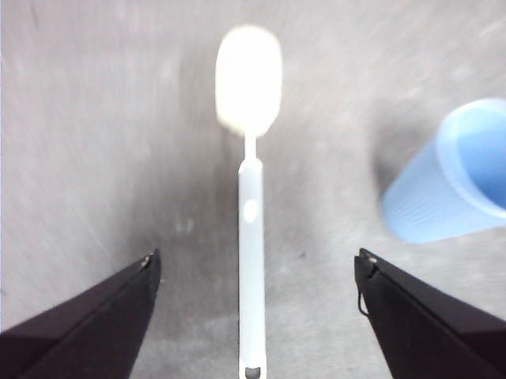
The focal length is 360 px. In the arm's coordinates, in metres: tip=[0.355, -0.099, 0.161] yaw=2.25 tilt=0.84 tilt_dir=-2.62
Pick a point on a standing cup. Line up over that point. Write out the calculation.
Standing cup: pixel (455, 178)
Where the gripper would land: (226, 318)
Error right in the picture ~ 0.126 m
Error up in the picture ~ 0.067 m
Picture right, in the arm's axes = (cos(yaw), sin(yaw)) = (cos(2.25), sin(2.25)) = (-0.628, 0.778)
Picture up, in the arm's axes = (-sin(yaw), cos(yaw)) = (-0.778, -0.628)
Move = error right * picture right + error up * picture up = 0.126 * (-0.628, 0.778) + 0.067 * (-0.778, -0.628) = (-0.131, 0.056) m
New position = tip + move = (0.355, -0.099) + (-0.131, 0.056) = (0.224, -0.043) m
Distance to move = sqrt((-0.131)**2 + 0.056**2) = 0.142 m
Lined up before moving (within 0.02 m)? 0.142 >= 0.02, so no
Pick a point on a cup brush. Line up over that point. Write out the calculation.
Cup brush: pixel (251, 237)
Where the gripper would land: (226, 318)
Error right in the picture ~ 0.017 m
Error up in the picture ~ 0.062 m
Picture right, in the arm's axes = (cos(yaw), sin(yaw)) = (cos(2.25), sin(2.25)) = (-0.628, 0.778)
Picture up, in the arm's axes = (-sin(yaw), cos(yaw)) = (-0.778, -0.628)
Move = error right * picture right + error up * picture up = 0.017 * (-0.628, 0.778) + 0.062 * (-0.778, -0.628) = (-0.059, -0.026) m
New position = tip + move = (0.355, -0.099) + (-0.059, -0.026) = (0.296, -0.125) m
Distance to move = sqrt((-0.059)**2 + (-0.026)**2) = 0.064 m
Lined up before moving (within 0.02 m)? 0.064 >= 0.02, so no
